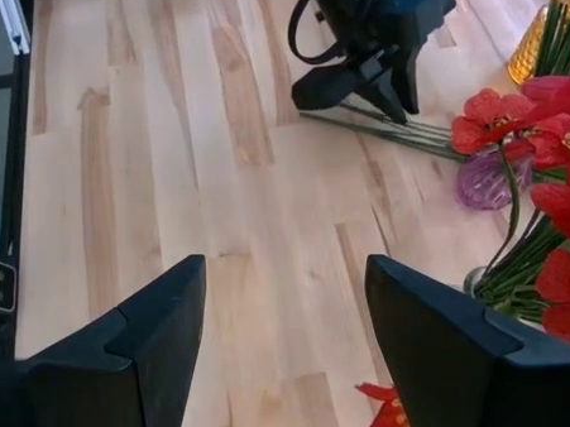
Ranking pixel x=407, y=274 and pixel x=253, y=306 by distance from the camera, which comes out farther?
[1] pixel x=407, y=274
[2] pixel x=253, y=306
2
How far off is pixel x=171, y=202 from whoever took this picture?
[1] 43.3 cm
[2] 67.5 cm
1
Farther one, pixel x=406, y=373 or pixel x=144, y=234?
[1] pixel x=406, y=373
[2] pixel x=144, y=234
2
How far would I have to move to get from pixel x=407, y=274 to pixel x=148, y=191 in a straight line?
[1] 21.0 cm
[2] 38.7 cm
2
